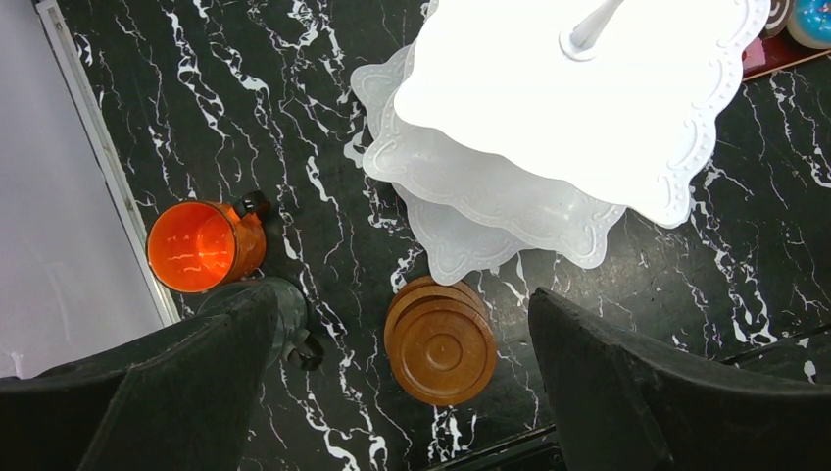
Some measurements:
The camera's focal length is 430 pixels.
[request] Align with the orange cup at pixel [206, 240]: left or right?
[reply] It's left for the orange cup at pixel [206, 240].
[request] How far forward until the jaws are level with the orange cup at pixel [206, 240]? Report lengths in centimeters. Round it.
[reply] The orange cup at pixel [206, 240]: 21 cm.
